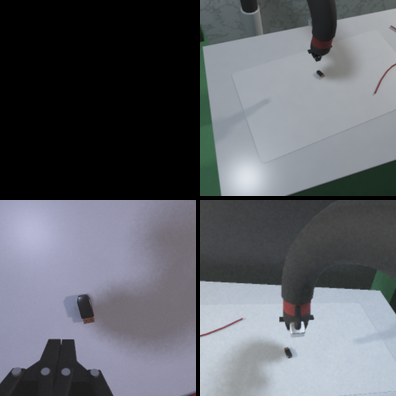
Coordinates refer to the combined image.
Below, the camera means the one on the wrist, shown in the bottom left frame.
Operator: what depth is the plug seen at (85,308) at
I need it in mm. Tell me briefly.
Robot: Maybe 189 millimeters.
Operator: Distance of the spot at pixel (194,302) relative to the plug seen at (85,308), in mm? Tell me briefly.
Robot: It's about 133 millimeters.
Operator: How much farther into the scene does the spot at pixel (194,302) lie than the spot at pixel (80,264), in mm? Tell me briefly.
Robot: Roughly 29 millimeters.
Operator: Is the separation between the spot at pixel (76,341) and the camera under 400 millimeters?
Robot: yep
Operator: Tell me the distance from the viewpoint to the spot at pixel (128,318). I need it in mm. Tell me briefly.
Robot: Roughly 209 millimeters from the viewpoint.
